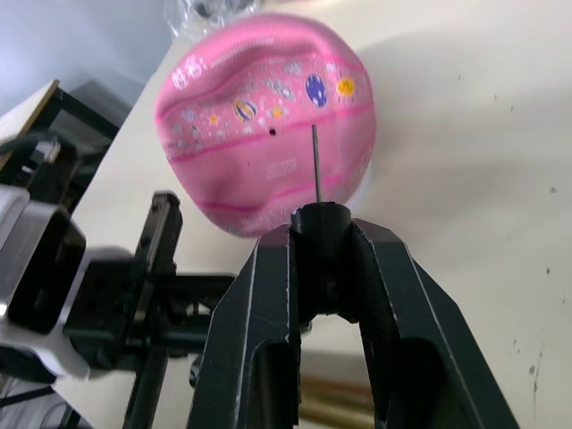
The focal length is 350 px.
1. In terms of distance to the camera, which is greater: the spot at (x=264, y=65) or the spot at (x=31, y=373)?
The spot at (x=264, y=65)
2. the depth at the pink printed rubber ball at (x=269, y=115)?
~0.260 metres
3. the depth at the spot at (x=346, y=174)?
~0.232 metres
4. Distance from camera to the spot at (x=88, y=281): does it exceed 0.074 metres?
Yes
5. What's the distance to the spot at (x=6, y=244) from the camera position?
~0.121 metres
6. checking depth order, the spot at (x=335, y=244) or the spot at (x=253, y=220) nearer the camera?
The spot at (x=335, y=244)
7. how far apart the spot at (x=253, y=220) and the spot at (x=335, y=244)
~0.192 metres
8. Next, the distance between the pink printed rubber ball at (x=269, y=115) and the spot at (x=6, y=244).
~0.183 metres
